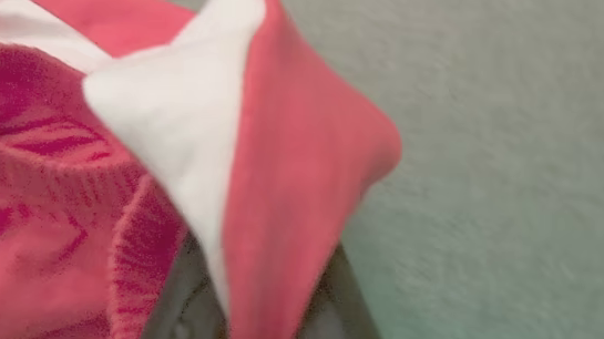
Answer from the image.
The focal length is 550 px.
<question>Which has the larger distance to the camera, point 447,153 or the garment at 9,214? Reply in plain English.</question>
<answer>Point 447,153 lies farther out.</answer>
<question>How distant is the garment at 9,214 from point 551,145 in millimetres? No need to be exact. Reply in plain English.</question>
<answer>Close to 174 mm.</answer>
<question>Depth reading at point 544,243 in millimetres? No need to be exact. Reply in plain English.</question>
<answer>Approximately 181 mm.</answer>
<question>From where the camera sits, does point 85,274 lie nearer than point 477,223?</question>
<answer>Yes</answer>
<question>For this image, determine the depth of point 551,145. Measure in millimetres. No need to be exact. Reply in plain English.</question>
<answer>Close to 195 mm.</answer>
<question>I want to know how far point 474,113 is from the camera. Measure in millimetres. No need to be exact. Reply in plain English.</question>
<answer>Depth: 203 mm.</answer>
